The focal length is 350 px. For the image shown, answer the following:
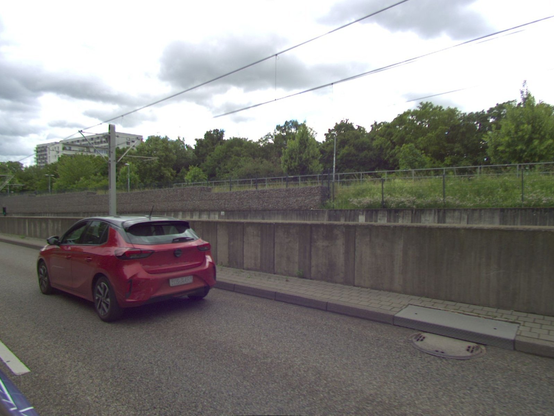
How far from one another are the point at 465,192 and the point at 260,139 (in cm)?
4233

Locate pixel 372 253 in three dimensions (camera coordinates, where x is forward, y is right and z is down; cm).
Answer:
(563, 154, 71)

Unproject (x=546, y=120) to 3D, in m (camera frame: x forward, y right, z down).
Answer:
(17.51, 13.52, -4.28)

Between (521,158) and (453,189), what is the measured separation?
23.3 feet

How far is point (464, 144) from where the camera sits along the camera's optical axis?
1545 inches

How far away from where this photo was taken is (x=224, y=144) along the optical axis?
211ft

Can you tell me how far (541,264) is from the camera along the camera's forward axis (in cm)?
423

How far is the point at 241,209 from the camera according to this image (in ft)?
69.1

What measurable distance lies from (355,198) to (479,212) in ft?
17.1

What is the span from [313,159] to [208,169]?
32747mm

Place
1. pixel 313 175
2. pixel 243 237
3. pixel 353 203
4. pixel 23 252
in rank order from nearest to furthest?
pixel 243 237, pixel 23 252, pixel 353 203, pixel 313 175

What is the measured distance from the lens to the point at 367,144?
44.6m

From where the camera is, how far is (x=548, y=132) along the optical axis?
18.2m

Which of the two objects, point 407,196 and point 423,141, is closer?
point 407,196

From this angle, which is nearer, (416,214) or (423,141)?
(416,214)

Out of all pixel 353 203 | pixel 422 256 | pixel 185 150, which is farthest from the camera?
pixel 185 150

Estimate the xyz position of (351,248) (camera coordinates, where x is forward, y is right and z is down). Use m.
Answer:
(5.84, 1.25, 0.66)

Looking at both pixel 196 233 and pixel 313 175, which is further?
pixel 313 175

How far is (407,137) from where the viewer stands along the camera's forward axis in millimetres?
42411

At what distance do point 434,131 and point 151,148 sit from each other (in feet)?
134

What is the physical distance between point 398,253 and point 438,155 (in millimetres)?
43321

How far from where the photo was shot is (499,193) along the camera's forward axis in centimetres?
1293

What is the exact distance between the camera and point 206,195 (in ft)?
76.5
